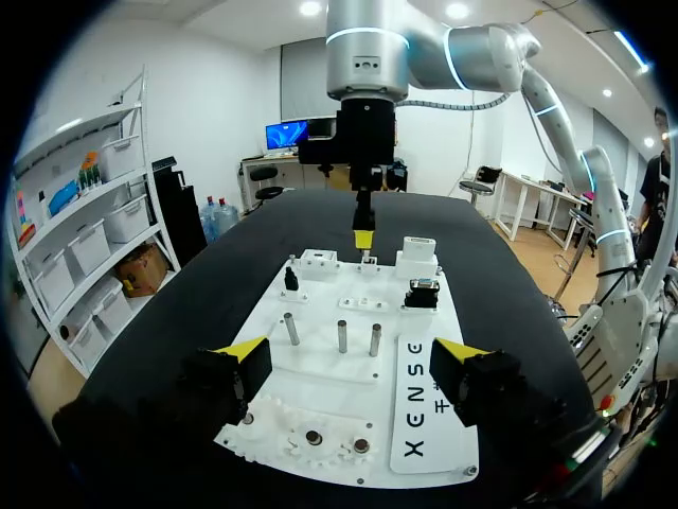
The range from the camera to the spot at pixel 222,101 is 177.1 centimetres.
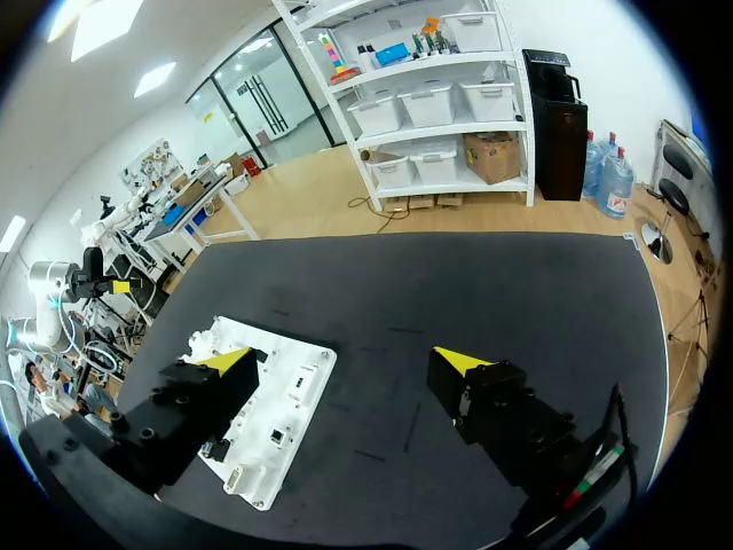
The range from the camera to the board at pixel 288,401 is 27.4 centimetres.
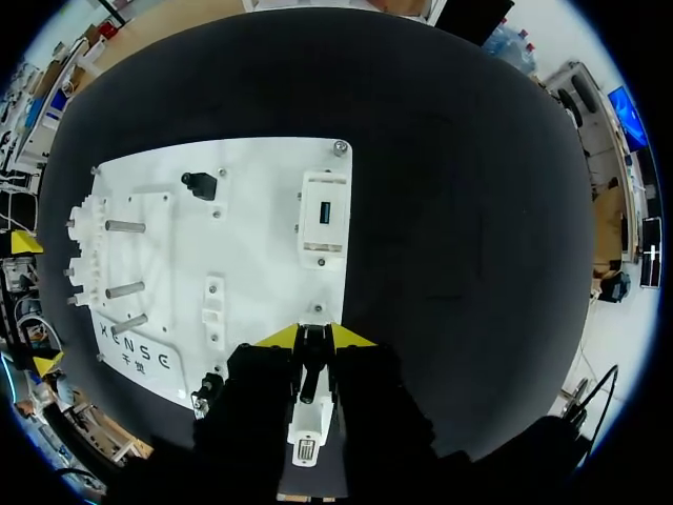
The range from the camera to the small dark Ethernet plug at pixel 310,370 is 8.6 centimetres.
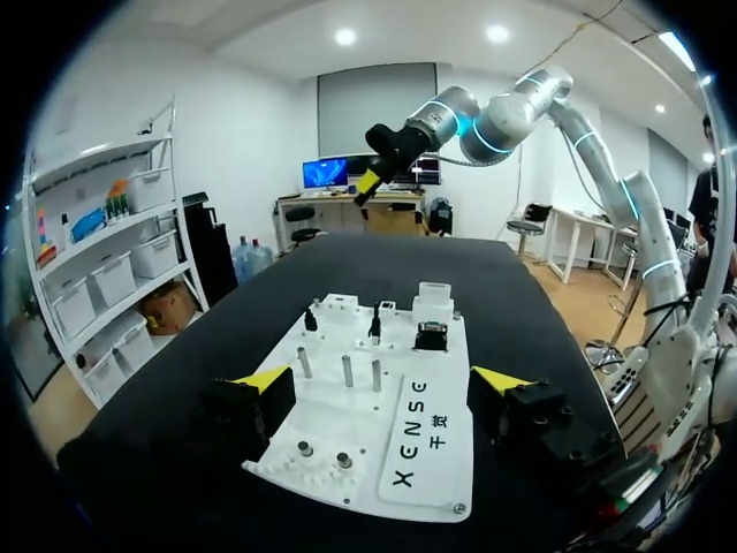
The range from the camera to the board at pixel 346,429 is 19.4 centimetres.
